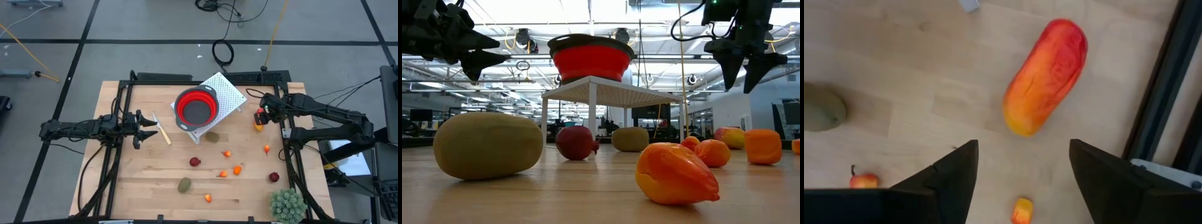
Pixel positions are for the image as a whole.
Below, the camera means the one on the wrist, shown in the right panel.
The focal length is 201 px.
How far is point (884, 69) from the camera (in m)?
0.26
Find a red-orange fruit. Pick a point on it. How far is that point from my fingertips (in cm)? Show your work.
Where the fingertips would meet: pixel (1023, 146), depth ≈ 10.9 cm
Red-orange fruit: pixel (1045, 76), depth ≈ 18.3 cm
Forward = object depth − fingertip depth = 18.3 − 10.9 = 7.4 cm
Right of the fingertips ≈ 2.8 cm
Down from the fingertips ≈ -5.2 cm
Straight-line distance = √(forward² + right² + down²) = √(7.4² + 2.8² + (-5.2)²) = 9.5 cm
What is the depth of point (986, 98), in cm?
24.2
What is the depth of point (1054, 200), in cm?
24.5
